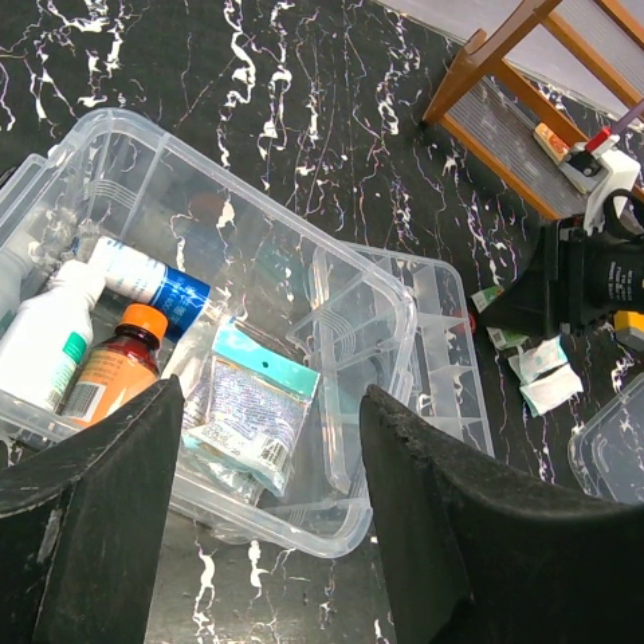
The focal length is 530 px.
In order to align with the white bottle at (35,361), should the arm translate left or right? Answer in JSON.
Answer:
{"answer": "left"}
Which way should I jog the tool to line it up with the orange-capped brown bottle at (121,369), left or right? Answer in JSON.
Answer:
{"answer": "left"}
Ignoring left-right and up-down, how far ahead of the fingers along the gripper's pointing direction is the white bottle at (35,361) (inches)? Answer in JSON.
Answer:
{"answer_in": 3.4}
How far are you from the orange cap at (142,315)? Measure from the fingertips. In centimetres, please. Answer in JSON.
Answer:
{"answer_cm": 20.0}
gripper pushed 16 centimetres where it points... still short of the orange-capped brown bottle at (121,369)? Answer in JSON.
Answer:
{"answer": false}
